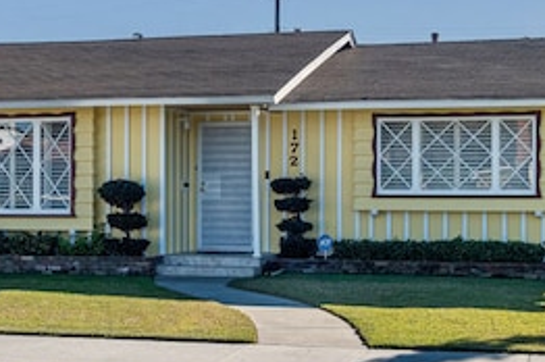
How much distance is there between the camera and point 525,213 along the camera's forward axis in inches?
628

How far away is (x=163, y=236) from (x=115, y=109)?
2318 millimetres

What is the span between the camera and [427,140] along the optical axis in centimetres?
1649

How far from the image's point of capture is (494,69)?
1739cm

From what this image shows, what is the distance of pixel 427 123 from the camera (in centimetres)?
1641

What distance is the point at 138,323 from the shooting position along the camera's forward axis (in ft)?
36.6

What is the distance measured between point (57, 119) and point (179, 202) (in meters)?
2.55

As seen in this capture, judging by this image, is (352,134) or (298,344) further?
(352,134)

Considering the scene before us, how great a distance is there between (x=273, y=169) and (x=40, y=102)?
4.06 m

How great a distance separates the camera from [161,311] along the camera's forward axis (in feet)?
39.6

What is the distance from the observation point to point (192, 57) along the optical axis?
19422 millimetres

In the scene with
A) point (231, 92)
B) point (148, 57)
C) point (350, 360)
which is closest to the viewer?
point (350, 360)

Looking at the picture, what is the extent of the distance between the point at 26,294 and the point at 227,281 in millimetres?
3009

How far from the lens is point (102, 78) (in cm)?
1797

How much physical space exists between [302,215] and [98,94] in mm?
3959

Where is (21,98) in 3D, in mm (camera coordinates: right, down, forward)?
(-4214, -1385, 17031)

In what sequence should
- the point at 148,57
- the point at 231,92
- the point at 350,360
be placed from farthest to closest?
the point at 148,57, the point at 231,92, the point at 350,360

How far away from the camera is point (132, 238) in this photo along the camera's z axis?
1688cm

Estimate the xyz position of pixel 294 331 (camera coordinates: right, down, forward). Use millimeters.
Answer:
(234, 1596, 10650)

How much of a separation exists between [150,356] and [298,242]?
25.0 ft

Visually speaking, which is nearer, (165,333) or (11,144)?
(165,333)

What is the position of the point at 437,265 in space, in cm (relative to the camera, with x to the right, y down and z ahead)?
(262, 133, 1580)

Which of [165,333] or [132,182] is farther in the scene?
[132,182]
